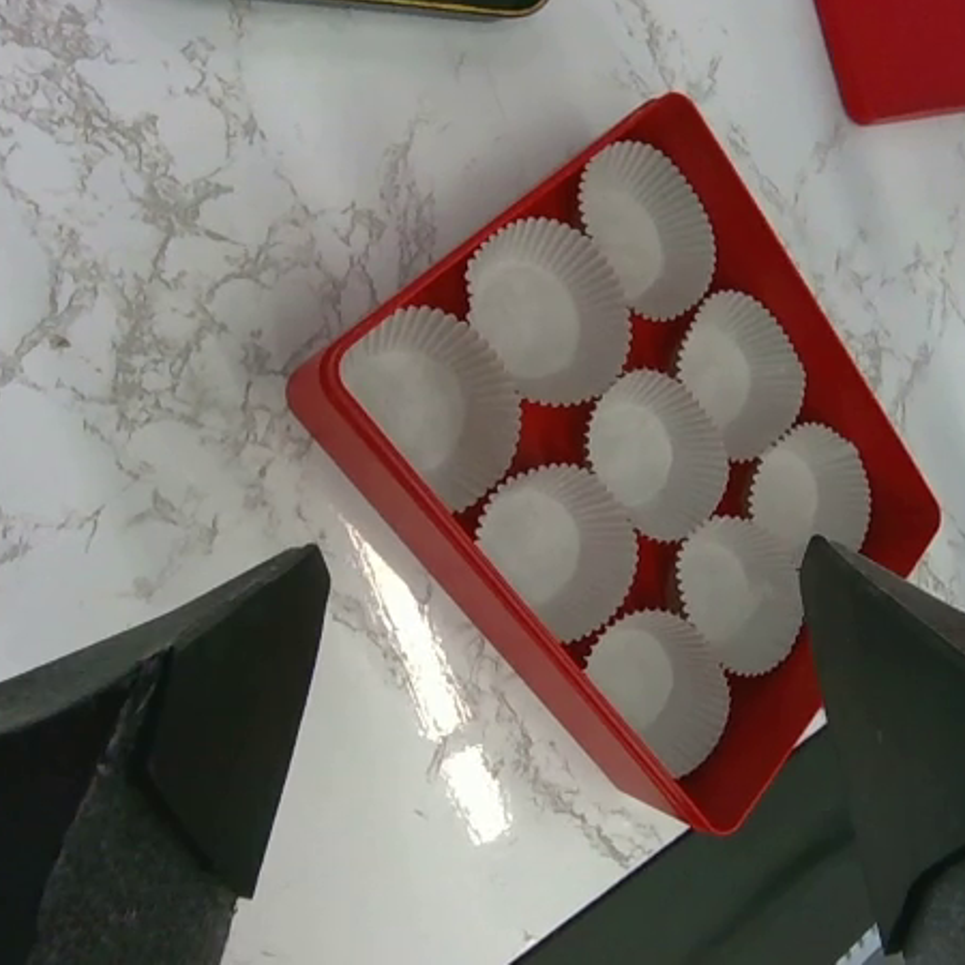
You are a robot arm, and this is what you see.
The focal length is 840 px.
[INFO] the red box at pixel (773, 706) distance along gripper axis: 7 centimetres.
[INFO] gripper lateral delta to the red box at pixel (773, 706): 9 centimetres to the right.
